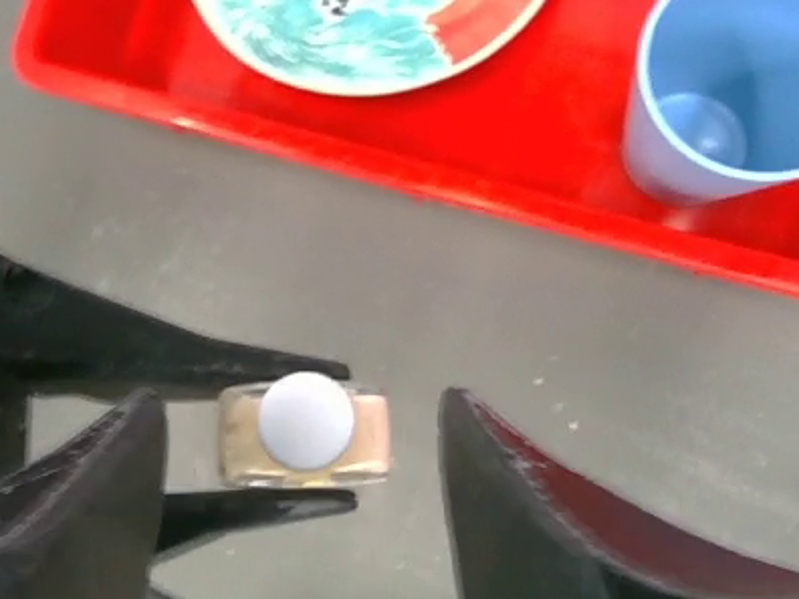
1. distance left right from fingers to the tray at pixel 513,140?
A) left 10.7 cm
B) right 10.7 cm
B
2. Check the distance from my fingertips to the patterned plate at pixel 333,19.
A) 16.0 cm
B) 33.6 cm
C) 23.2 cm
B
3. how far in front of the tool tip is the tray at pixel 513,140, along the approach
A) 25.7 cm
B) 8.5 cm
C) 14.8 cm
A
4. how far is the small nail polish bottle at pixel 303,430 away from the gripper tips
Answer in centimetres.
0.5 cm.
